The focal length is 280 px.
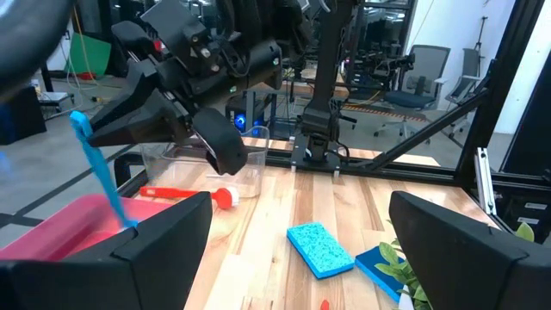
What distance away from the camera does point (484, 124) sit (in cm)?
60.3

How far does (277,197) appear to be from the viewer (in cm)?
57.7

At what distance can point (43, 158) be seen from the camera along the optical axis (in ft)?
7.99

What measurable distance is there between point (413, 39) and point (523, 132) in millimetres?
1922

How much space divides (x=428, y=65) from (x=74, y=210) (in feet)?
11.75

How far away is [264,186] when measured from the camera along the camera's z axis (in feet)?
2.02

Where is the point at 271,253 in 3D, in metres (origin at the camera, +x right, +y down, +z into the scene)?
(-0.009, 0.148, 0.431)

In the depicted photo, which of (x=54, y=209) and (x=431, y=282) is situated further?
(x=54, y=209)

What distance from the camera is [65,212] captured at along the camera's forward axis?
40.0 cm

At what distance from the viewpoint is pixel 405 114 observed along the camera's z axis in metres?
3.52

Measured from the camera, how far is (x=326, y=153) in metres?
0.72

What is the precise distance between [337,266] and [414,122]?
3627mm

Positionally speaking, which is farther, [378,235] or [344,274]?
[378,235]

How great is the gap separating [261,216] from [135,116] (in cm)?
31.6

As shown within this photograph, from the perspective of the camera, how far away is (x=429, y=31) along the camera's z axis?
3.60m

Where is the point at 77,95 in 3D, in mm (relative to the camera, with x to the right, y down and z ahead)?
(-2787, -876, 3857)

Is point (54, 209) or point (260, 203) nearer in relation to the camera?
point (260, 203)

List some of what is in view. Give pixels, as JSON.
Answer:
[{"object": "blue brush", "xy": [95, 168]}]
